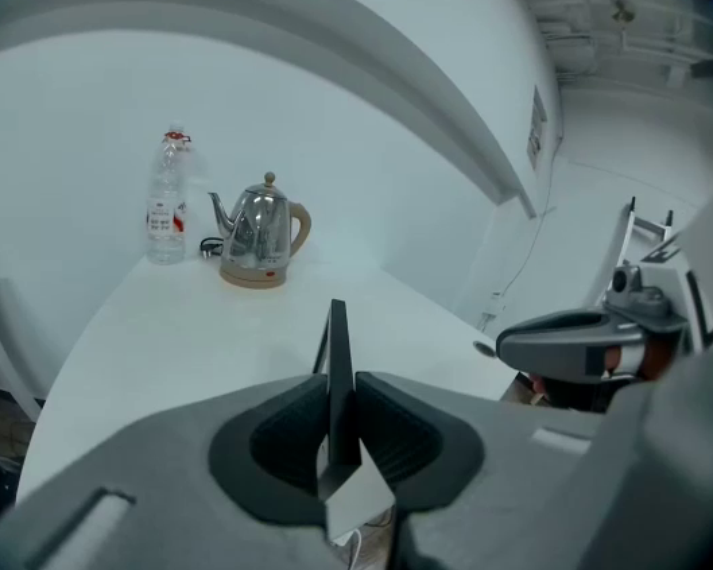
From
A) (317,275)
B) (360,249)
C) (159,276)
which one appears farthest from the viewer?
(360,249)

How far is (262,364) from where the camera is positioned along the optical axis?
240 millimetres

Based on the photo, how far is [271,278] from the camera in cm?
42.0

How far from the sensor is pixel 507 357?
12.8 centimetres

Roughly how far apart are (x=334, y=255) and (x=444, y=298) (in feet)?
3.018

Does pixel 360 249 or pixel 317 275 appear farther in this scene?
pixel 360 249

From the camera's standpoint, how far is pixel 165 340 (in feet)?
0.660

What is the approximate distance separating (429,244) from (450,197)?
0.265 meters

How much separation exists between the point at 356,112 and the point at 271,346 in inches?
27.10

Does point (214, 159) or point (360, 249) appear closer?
point (214, 159)

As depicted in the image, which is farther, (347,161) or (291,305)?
(347,161)

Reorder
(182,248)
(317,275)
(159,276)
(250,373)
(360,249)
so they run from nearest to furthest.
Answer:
(250,373) < (159,276) < (182,248) < (317,275) < (360,249)

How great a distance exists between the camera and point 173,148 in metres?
0.294

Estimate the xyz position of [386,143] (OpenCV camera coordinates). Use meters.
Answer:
(0.109, -0.495, 0.620)

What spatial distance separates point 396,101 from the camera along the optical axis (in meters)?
0.560

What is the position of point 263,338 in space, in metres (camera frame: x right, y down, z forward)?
(-0.139, 0.083, 0.283)

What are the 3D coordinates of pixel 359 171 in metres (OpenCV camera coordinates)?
(0.012, -0.376, 0.619)

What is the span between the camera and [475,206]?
1.075 meters

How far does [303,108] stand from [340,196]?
286 millimetres

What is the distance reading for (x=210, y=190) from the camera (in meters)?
0.419

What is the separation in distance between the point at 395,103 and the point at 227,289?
79.0cm

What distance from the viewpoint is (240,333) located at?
274mm

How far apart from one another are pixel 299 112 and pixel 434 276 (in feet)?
3.321
